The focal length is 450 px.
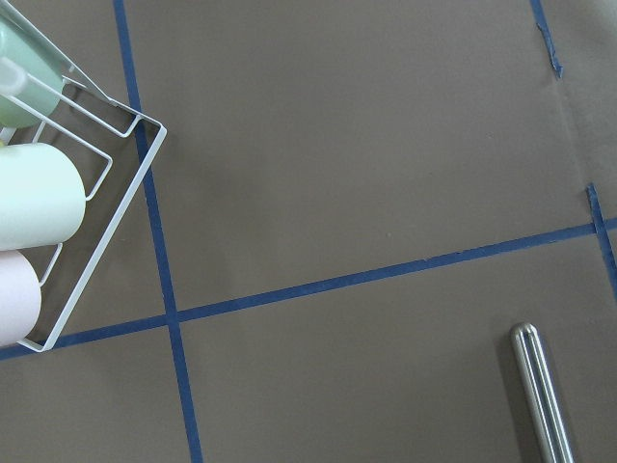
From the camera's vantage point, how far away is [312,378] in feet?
1.300

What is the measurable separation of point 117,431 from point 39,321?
4.70 inches

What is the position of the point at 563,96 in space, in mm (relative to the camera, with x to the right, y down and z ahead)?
(243, -131, 427)

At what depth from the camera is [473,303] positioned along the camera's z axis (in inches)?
15.94

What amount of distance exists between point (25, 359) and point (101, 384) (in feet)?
0.236

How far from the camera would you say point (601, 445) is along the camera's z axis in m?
0.392

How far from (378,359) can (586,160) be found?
0.270m

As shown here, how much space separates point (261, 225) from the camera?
0.411 meters

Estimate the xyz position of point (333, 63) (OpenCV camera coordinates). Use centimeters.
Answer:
(2.3, -16.4, 42.9)

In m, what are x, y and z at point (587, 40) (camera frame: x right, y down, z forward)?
(0.271, -0.188, 0.434)

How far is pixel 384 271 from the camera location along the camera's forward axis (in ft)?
1.339

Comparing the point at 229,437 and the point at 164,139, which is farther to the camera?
the point at 164,139

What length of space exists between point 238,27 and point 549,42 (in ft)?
0.988

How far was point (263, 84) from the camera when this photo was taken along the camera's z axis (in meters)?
0.426

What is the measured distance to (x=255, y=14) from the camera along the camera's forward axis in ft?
1.424

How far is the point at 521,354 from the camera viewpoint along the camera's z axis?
0.393 metres

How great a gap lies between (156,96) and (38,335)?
241mm

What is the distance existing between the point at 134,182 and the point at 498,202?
33.7 centimetres

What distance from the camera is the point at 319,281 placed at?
406 mm

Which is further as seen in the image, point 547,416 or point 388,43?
point 388,43
